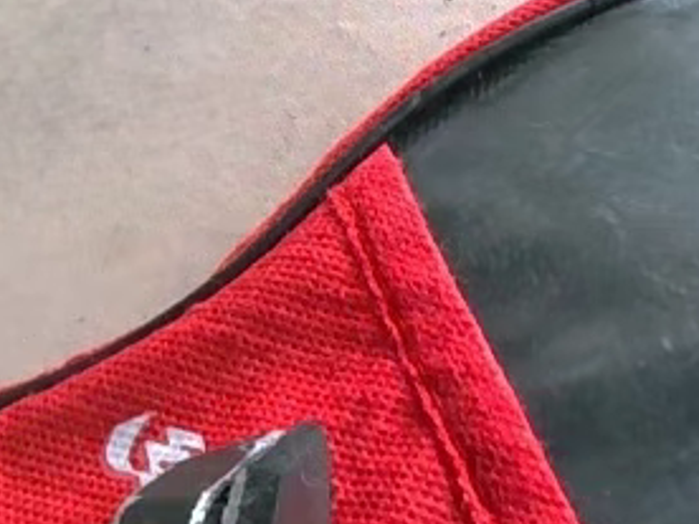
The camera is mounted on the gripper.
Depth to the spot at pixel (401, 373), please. approximately 4.4 in
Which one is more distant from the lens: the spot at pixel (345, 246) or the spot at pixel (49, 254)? the spot at pixel (49, 254)
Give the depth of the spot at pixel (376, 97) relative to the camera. approximately 6.1 in
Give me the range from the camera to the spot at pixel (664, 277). approximately 4.3 in
